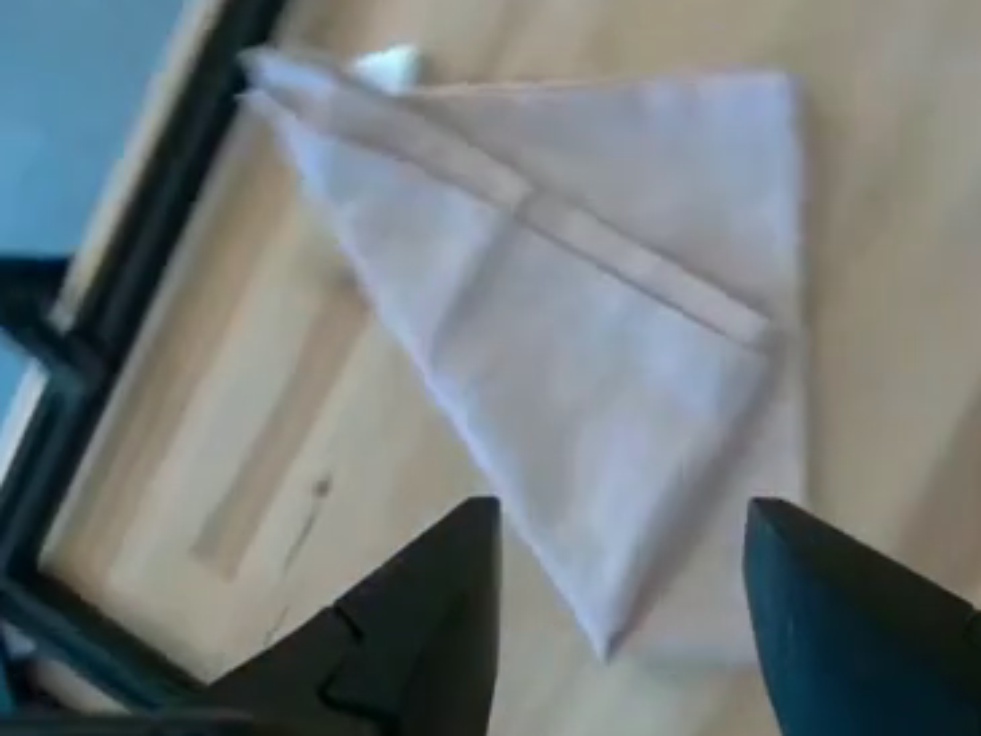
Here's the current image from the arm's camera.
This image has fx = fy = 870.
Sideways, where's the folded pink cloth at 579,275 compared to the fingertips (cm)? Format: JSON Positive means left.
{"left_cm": 0.4}
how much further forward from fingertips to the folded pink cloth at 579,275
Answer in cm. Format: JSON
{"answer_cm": 24.5}
